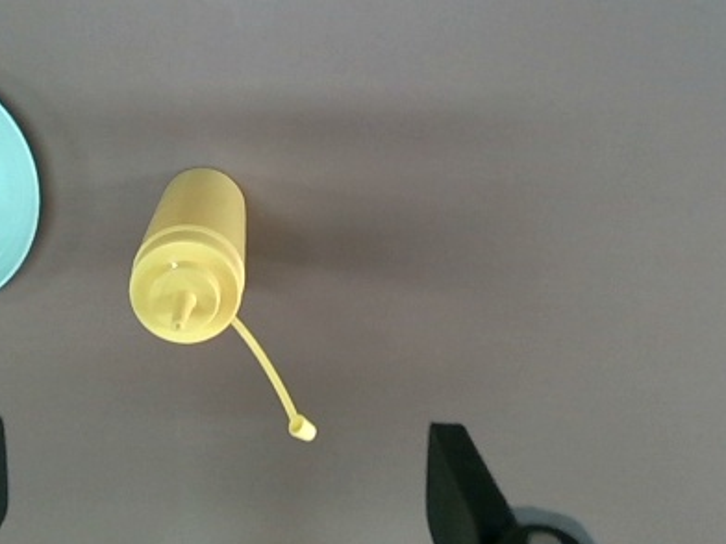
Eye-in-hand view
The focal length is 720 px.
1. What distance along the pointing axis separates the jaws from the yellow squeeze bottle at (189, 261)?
The yellow squeeze bottle at (189, 261) is 22.8 centimetres ahead.
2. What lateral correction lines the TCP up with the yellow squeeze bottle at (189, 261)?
Roughly 3.1 centimetres to the left for the yellow squeeze bottle at (189, 261).
